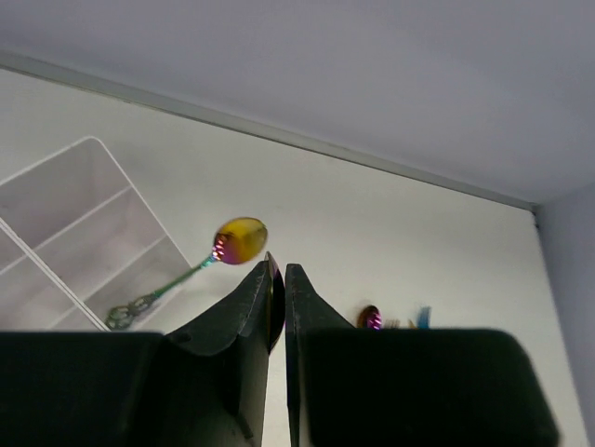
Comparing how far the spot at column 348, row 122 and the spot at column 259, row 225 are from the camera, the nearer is the spot at column 259, row 225.
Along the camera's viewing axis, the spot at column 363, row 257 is 0.544 m out.
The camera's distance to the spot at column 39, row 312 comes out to 0.352 m.
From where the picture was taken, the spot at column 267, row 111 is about 0.528 m away.
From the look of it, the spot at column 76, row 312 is 0.297 m from the camera.
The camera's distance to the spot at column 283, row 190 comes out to 0.526 m.
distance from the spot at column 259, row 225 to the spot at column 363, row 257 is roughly 0.256 m
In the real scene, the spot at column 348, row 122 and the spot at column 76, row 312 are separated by 0.432 m, point to point.
